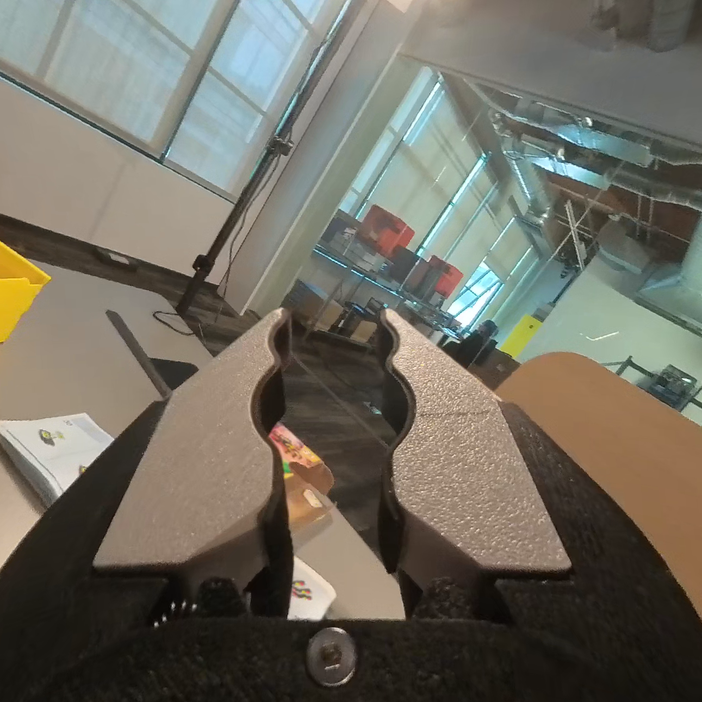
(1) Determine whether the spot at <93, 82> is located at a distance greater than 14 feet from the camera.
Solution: Nope.
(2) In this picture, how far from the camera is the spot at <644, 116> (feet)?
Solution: 8 feet.
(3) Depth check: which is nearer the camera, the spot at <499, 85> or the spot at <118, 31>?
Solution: The spot at <118, 31>.
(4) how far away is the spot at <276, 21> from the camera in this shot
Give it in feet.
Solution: 10 feet.
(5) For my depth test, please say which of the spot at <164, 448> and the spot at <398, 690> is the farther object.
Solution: The spot at <164, 448>.
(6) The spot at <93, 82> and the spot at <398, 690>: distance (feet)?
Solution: 11 feet.
